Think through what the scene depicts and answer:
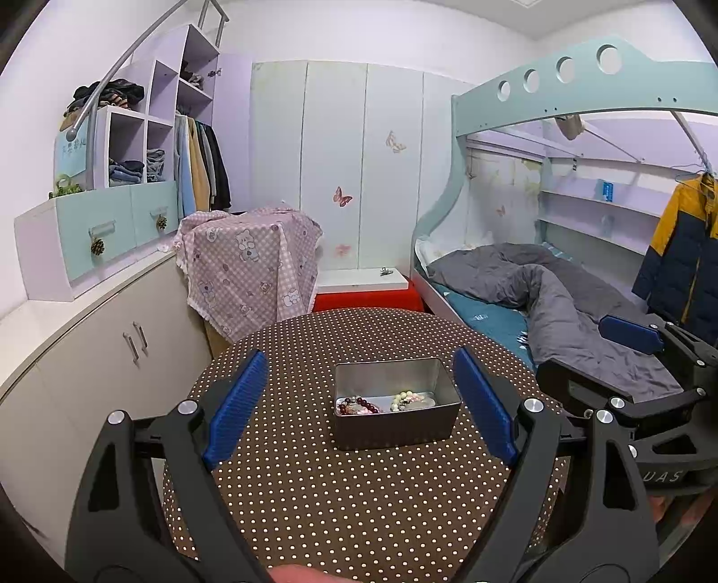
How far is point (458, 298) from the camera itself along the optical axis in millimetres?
1349

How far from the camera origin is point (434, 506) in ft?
0.659

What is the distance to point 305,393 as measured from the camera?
0.369 m

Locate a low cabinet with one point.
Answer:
[89, 350]

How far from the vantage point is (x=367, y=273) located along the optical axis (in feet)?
5.831

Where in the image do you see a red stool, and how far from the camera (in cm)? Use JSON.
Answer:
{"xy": [368, 298], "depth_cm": 158.5}

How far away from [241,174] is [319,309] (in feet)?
3.091

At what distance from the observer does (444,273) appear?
151.6cm

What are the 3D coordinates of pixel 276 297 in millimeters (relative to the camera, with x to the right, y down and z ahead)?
(-339, 79, 1083)

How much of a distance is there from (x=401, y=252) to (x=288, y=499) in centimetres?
175.7

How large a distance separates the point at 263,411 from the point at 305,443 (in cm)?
8.0

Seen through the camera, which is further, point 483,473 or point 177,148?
point 177,148

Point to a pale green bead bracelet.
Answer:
[403, 399]

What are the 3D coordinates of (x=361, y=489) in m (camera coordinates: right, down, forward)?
(0.000, 0.219, 0.226)

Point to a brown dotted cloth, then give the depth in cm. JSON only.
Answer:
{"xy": [349, 502], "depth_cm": 21.0}

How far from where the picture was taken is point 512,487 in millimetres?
43

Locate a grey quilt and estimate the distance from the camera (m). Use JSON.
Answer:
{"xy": [560, 291], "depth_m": 0.890}

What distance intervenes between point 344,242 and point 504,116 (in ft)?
4.056

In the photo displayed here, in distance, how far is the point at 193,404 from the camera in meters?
0.072

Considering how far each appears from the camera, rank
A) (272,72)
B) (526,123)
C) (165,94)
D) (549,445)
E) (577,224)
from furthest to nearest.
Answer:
(526,123) > (577,224) > (272,72) > (165,94) > (549,445)

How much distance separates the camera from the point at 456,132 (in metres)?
1.608

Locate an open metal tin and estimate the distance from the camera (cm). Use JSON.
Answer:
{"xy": [394, 429], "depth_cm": 26.8}

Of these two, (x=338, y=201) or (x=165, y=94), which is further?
(x=338, y=201)
